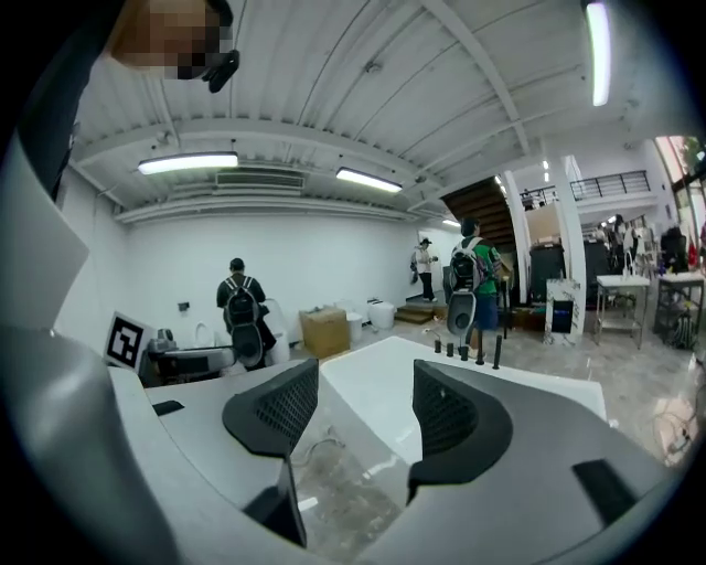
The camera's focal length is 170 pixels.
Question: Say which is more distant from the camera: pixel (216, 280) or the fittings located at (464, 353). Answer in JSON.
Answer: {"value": "pixel (216, 280)"}

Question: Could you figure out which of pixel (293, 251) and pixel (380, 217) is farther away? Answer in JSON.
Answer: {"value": "pixel (380, 217)"}

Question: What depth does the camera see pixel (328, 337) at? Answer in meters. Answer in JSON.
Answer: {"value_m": 2.38}

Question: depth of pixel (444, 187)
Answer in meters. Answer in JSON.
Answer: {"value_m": 2.88}

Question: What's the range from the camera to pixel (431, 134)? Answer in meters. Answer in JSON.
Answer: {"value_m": 1.69}

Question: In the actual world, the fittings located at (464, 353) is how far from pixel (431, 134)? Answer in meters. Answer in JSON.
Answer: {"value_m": 2.55}

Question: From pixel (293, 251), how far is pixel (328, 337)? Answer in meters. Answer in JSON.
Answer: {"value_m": 1.71}

